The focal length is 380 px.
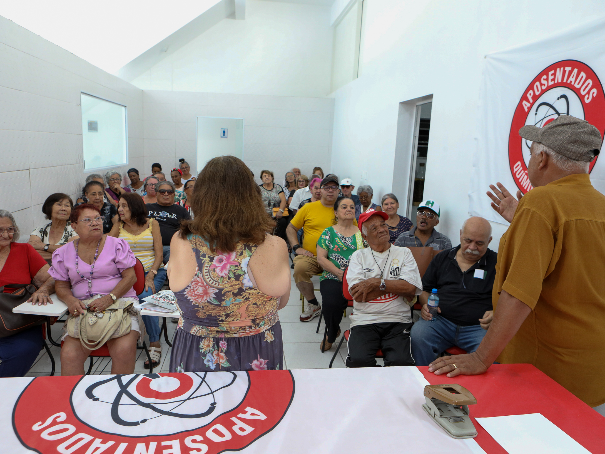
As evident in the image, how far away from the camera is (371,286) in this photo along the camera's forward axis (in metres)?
2.65

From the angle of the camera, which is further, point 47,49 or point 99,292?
point 47,49

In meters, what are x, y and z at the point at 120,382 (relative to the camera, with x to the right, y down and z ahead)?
(-0.59, 0.50, 1.21)

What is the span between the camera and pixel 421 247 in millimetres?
3636

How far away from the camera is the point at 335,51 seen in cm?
1020

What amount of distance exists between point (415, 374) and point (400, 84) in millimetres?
4831

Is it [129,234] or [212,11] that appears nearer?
[129,234]

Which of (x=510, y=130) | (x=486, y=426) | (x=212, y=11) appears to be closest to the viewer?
(x=486, y=426)

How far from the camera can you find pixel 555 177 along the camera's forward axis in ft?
4.56

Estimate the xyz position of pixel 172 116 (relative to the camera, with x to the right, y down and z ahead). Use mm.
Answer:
(-3297, -2781, 9590)

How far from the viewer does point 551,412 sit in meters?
1.16

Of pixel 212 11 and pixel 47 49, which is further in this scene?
pixel 212 11

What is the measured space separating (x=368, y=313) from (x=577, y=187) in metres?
1.62

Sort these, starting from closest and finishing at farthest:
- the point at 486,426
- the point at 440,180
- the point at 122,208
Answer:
1. the point at 486,426
2. the point at 122,208
3. the point at 440,180

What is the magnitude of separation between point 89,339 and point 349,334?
1699mm

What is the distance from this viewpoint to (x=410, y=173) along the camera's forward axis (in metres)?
5.46

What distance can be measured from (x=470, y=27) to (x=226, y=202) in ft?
11.1

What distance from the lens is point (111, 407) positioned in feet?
3.57

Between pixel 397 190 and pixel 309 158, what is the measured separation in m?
4.95

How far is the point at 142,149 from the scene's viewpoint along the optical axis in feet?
30.9

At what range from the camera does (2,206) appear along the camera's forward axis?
365 cm

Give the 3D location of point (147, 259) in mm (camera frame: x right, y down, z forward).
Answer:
(-1443, 303, 3535)

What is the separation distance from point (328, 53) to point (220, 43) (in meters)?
2.95
